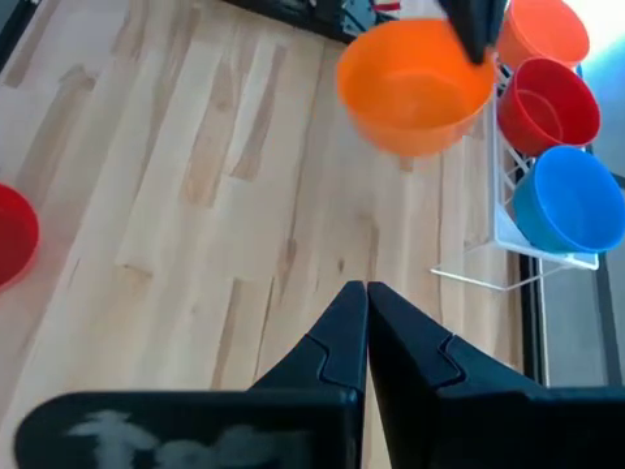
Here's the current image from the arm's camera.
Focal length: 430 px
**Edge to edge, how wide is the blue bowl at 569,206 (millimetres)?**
122 mm

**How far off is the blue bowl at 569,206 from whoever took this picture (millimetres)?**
486 mm

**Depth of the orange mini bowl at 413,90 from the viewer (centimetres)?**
36.4 cm

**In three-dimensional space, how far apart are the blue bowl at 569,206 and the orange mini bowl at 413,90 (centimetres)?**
25.4 cm

